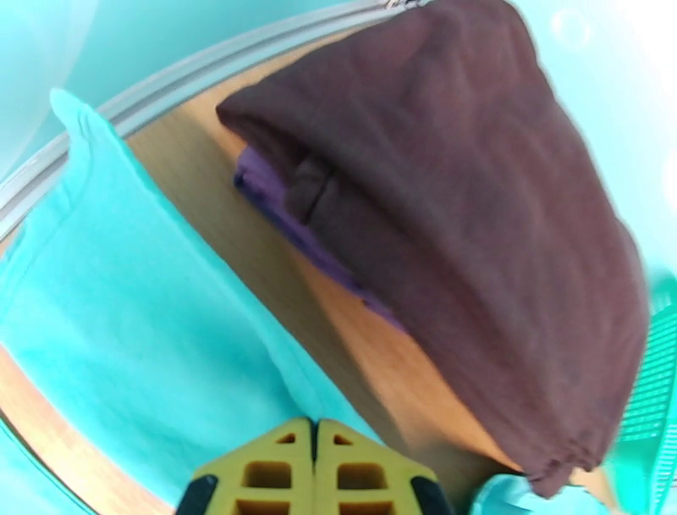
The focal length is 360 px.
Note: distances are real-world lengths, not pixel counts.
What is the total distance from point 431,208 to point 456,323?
51 mm

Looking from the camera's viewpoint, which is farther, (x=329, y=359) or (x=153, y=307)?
(x=329, y=359)

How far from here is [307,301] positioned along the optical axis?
17.5 centimetres

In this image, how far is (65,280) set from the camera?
12.7 cm

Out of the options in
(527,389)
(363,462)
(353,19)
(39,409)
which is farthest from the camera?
(353,19)

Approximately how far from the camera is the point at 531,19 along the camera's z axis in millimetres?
260

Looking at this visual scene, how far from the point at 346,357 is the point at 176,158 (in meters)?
0.133

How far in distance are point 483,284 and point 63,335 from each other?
0.612ft

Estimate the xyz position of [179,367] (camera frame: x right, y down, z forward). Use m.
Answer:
(-0.057, 0.045, 0.136)

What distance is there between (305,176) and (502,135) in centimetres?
13.5

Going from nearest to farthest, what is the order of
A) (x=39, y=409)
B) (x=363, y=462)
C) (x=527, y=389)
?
(x=363, y=462), (x=39, y=409), (x=527, y=389)

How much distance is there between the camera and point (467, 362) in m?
0.154

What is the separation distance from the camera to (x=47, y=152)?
0.599 feet

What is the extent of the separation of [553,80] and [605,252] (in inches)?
9.28

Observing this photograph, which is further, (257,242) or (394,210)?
(257,242)

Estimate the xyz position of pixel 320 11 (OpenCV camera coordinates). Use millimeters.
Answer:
(3, -249, 291)

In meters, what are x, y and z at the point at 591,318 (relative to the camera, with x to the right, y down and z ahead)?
(0.178, 0.038, 0.173)

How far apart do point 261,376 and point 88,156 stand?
0.424ft

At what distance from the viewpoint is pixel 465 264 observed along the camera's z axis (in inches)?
5.64

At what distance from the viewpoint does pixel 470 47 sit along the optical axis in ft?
0.628

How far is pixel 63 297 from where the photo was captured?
0.125m

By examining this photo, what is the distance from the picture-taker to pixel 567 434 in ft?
0.513

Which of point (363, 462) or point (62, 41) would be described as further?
point (62, 41)
